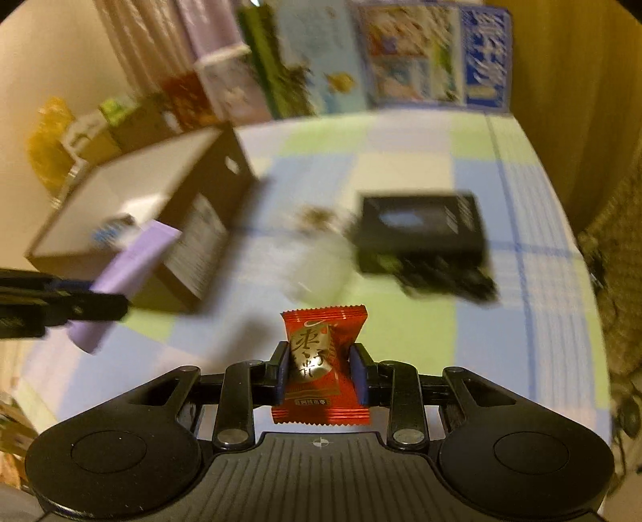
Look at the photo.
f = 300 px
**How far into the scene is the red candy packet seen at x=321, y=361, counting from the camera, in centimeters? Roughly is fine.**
12 centimeters.

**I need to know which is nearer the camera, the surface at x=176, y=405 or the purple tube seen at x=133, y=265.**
The surface at x=176, y=405.

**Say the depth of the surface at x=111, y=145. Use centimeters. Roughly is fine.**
93 centimeters.

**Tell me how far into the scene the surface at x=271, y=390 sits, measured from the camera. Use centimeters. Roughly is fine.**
9 centimeters.

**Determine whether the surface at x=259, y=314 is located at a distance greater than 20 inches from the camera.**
Nope.

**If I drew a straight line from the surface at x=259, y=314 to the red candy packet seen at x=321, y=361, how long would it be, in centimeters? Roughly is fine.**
19 centimeters.

